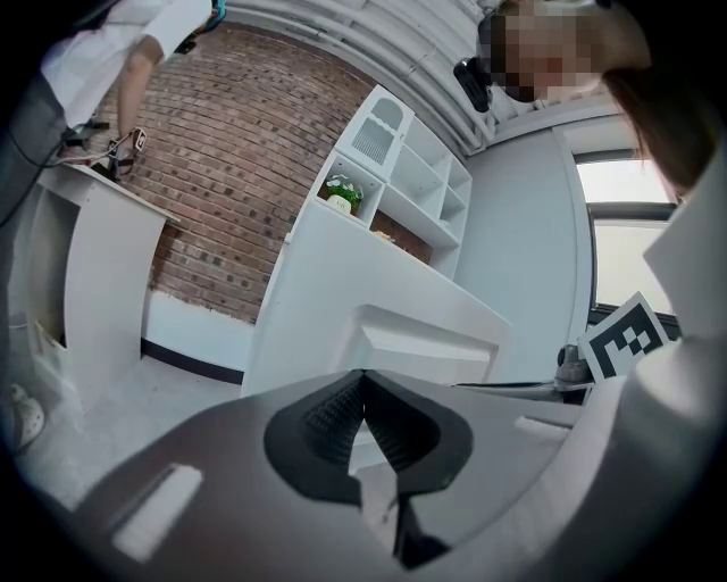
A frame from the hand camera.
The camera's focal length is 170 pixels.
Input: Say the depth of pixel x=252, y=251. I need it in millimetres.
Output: around 795 mm
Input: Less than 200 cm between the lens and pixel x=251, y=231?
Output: yes
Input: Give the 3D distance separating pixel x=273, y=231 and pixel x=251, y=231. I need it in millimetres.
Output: around 113 mm
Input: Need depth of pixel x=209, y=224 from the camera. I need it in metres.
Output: around 0.664 m
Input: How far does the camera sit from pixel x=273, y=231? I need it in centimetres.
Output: around 83.3 cm
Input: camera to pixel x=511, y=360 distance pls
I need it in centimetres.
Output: around 89.6 cm
